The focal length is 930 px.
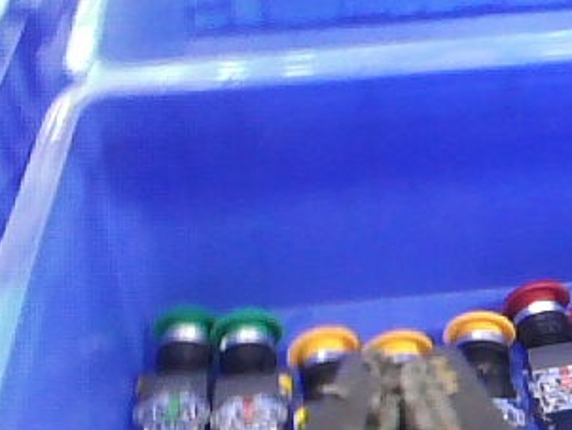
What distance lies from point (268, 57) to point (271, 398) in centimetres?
16.5

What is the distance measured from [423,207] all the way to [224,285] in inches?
4.61

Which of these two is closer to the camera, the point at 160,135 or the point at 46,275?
the point at 46,275

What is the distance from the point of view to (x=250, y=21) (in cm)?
74.8

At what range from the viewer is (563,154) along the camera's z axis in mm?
465

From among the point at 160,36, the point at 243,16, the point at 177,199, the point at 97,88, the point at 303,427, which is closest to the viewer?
the point at 303,427

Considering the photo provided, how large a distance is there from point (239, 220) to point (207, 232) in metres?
0.02

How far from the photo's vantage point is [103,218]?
0.45 m

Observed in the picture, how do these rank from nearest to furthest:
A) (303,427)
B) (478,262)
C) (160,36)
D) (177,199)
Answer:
(303,427)
(177,199)
(478,262)
(160,36)

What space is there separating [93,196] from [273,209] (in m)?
0.09

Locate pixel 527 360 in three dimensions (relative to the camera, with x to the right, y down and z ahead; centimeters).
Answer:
(12.3, 7.5, 46.6)

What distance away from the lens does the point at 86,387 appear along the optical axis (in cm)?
40.4

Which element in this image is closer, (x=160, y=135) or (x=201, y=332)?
(x=160, y=135)

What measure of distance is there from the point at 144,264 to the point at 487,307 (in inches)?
7.41

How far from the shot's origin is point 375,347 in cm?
46.5

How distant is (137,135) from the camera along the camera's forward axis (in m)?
0.45

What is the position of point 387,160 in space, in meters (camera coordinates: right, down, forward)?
(0.051, -0.028, 0.465)

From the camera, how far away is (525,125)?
1.486 ft

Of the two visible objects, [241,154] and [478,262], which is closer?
[241,154]

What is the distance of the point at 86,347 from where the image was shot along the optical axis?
41.0 centimetres

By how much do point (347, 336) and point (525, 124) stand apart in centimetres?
14.0

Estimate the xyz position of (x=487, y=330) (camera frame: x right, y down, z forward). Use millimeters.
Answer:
(103, 60, 472)

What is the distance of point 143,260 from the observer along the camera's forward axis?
1.607ft
